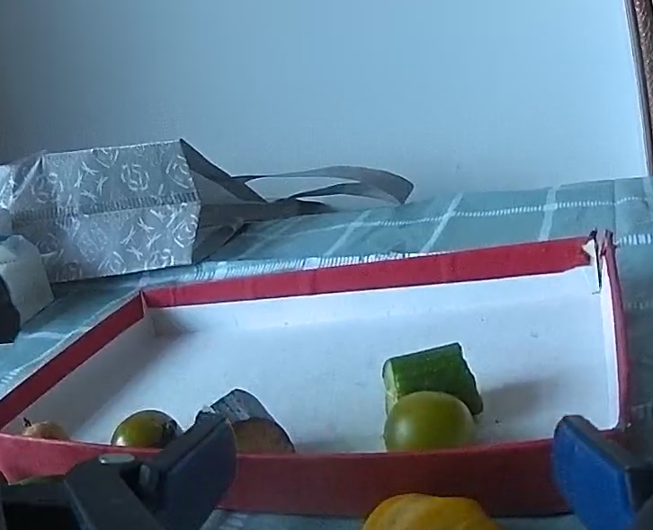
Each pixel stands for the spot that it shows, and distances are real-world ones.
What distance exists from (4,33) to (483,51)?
0.77m

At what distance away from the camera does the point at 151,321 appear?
1.520 feet

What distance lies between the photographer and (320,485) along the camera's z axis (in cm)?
23.2

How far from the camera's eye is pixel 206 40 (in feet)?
2.79

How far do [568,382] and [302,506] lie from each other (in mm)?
132

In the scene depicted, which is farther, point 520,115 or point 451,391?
point 520,115

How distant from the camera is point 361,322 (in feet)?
1.30

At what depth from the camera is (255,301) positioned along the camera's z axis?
43.7 centimetres

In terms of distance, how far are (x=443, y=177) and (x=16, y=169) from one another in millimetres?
489

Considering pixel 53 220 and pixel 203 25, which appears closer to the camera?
pixel 53 220

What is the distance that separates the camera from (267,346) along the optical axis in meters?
0.40

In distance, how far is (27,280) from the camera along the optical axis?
58.3cm

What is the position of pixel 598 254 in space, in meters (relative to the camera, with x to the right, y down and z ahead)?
(0.151, -0.006, 0.353)

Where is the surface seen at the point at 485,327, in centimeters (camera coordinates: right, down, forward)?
(8.5, 3.4, 35.5)

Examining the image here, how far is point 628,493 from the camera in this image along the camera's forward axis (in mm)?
88

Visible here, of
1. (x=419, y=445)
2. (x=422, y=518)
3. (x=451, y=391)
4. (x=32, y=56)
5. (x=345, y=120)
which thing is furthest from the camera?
(x=32, y=56)

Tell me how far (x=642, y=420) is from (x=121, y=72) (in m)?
0.87

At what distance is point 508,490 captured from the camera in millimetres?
209

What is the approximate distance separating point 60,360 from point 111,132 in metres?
0.65

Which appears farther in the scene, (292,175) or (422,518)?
(292,175)

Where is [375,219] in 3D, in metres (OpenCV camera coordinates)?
(0.045, -0.042, 0.624)

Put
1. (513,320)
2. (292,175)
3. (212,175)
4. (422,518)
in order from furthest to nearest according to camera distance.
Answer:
(292,175), (212,175), (513,320), (422,518)

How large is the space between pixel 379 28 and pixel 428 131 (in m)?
0.14
